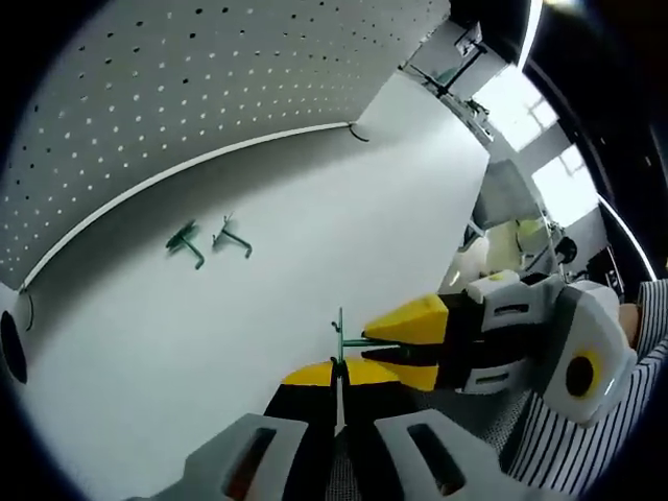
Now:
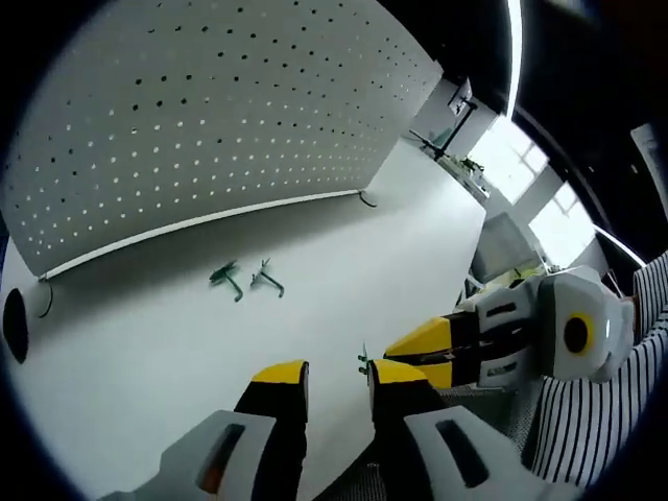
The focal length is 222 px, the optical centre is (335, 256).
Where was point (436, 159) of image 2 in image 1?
[439, 96]
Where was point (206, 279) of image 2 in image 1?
[164, 247]
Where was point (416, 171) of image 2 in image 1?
[417, 106]
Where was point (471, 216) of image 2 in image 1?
[474, 159]
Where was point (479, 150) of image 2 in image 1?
[485, 94]
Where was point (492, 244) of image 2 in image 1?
[493, 189]
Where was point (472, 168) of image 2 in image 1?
[476, 110]
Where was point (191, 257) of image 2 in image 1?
[149, 224]
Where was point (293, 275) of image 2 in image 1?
[264, 229]
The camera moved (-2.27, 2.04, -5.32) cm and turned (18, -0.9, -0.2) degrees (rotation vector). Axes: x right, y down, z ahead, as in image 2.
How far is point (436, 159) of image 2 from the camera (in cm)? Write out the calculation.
In image 1: (439, 96)
Lens distortion: too large to triangulate
Estimated depth ≈ 182.2 cm
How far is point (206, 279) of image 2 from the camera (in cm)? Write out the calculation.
In image 1: (164, 247)
Lens distortion: too large to triangulate
Estimated depth ≈ 23.6 cm
